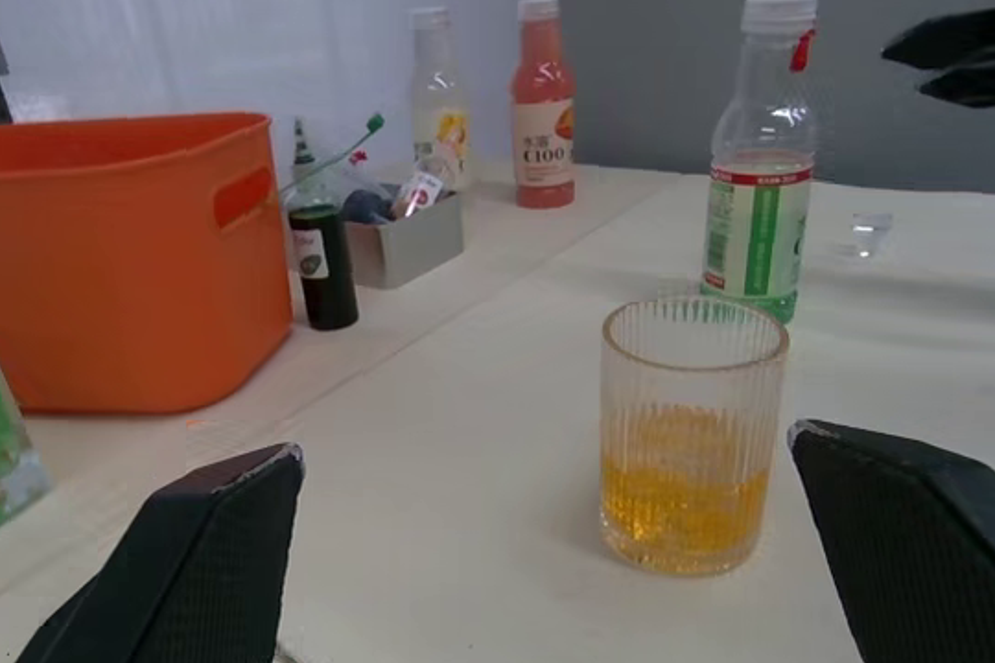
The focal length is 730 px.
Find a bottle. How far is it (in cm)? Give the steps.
Pixel: (765, 133)
Opposite edges: (713, 149), (812, 158)
Apparent span = sqrt((812 - 713)**2 + (158 - 149)**2) = 99 px
Actual span ~ 5.8 cm
Depth = focal length * actual span / apparent span = 730 * 5.8 / 99 = 42.8 cm
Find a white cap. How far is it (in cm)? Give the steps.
Pixel: (769, 13)
Opposite edges: (743, 13), (815, 13)
Apparent span = 815 - 743 = 72 px
Actual span ~ 3.9 cm
Depth = focal length * actual span / apparent span = 730 * 3.9 / 72 = 39.5 cm
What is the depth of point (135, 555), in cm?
6.8
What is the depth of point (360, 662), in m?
0.260
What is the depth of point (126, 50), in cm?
78.6
